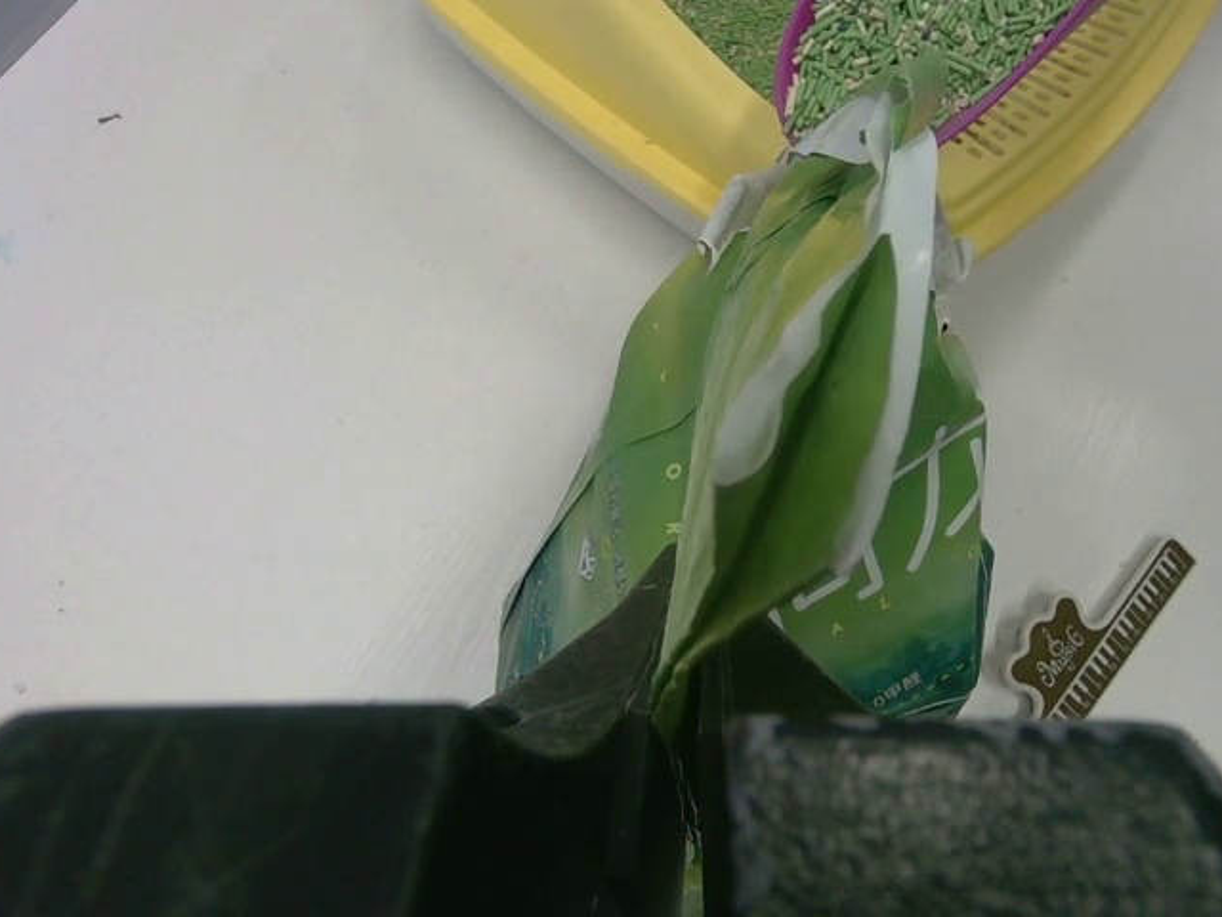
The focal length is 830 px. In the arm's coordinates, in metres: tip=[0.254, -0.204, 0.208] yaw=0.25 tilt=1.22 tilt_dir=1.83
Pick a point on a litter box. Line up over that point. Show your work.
Litter box: pixel (600, 62)
Going straight down, the gripper lands at: (735, 667)
Error right in the picture ≈ -0.049 m
Error up in the picture ≈ 0.212 m
Picture right, in the arm's axes = (cos(yaw), sin(yaw)) = (cos(0.25), sin(0.25)) = (0.969, 0.247)
Picture up, in the arm's axes = (-sin(yaw), cos(yaw)) = (-0.247, 0.969)
Move = error right × picture right + error up × picture up = -0.049 × (0.969, 0.247) + 0.212 × (-0.247, 0.969) = (-0.100, 0.193) m
Goal = tip + move = (0.254, -0.204) + (-0.100, 0.193) = (0.154, -0.011) m
Distance to move = √((-0.100)² + 0.193²) = 0.217 m
Already lined up (within 0.02 m)? 0.217 ≥ 0.02, so no
